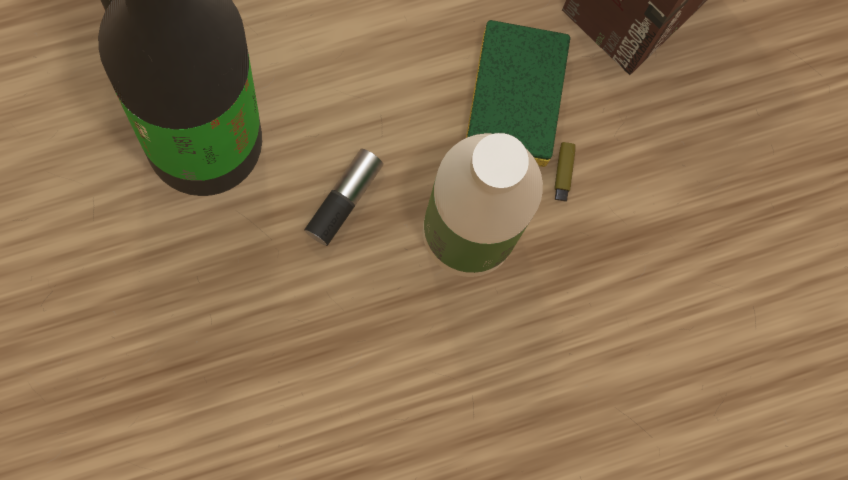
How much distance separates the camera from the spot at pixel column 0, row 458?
0.860 m

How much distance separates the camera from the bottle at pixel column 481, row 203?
0.765 m

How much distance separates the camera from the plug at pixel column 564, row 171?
0.914 m

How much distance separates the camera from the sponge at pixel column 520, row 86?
0.907 m

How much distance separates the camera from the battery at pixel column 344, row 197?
0.890 m

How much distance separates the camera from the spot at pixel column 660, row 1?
0.825 m

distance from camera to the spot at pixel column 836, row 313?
0.914 m

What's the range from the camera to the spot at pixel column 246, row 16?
0.930 m

